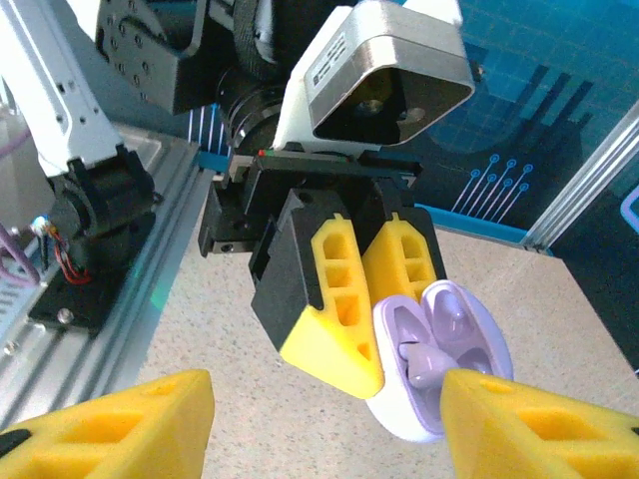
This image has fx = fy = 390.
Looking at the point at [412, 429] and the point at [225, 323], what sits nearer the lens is the point at [412, 429].
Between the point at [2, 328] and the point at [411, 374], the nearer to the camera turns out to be the point at [411, 374].
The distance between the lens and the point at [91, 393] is 0.364 meters.
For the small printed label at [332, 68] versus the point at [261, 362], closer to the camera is the small printed label at [332, 68].
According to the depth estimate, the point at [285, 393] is 0.418 meters from the camera.
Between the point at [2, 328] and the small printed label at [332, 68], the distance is 0.435 meters.
